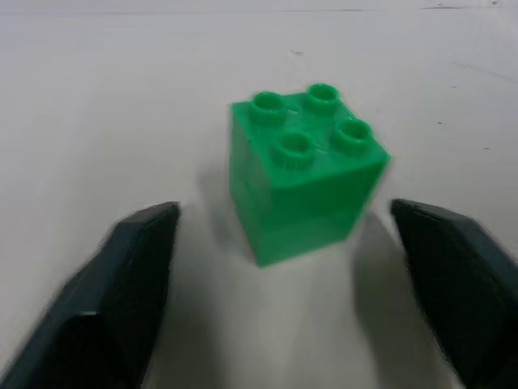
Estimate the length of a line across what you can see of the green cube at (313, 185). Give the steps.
Actual size ≈ 4.5 cm
Edge pixels: (283, 96), (332, 242)
Size in the image = √((332 - 283)² + (242 - 96)²) = 154 px
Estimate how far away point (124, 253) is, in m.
0.063
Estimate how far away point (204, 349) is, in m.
0.080
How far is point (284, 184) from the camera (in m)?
0.071
